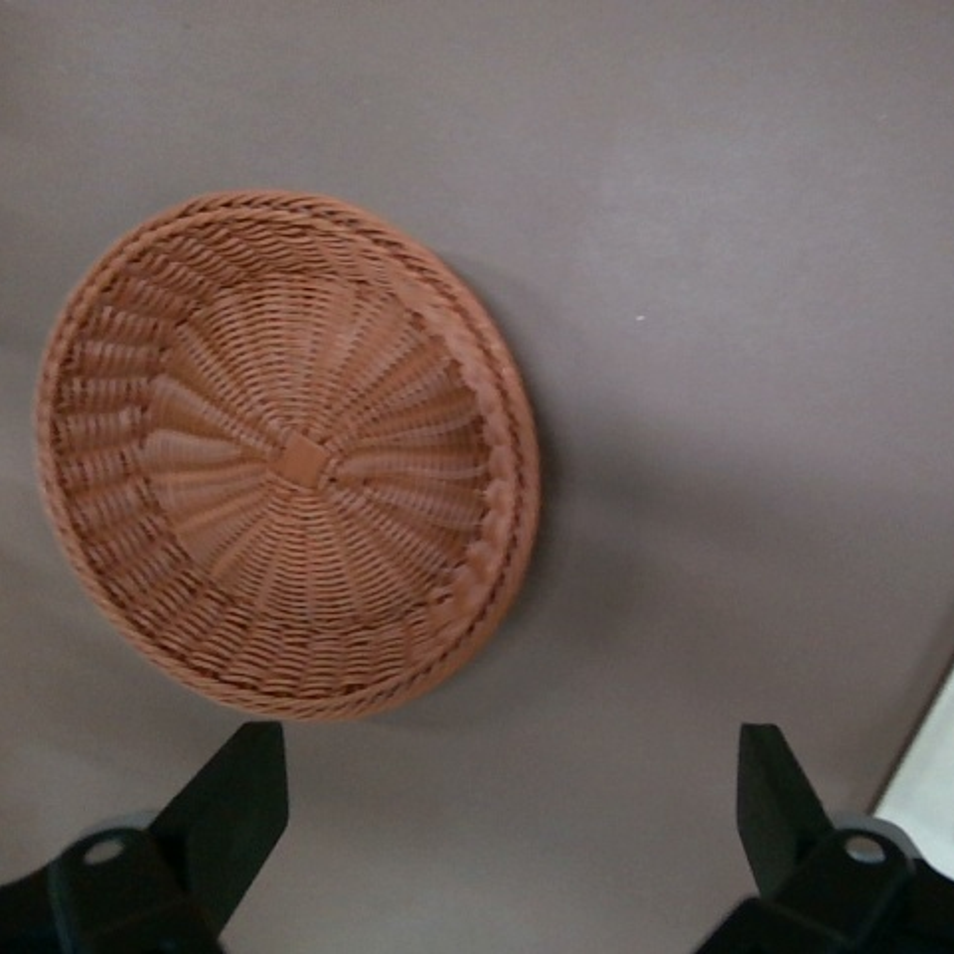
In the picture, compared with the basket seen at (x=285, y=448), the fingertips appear lower.
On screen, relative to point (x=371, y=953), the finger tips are higher.
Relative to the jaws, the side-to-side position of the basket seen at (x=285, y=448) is 15.9 centimeters to the left.
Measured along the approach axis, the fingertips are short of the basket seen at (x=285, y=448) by 30.4 centimeters.
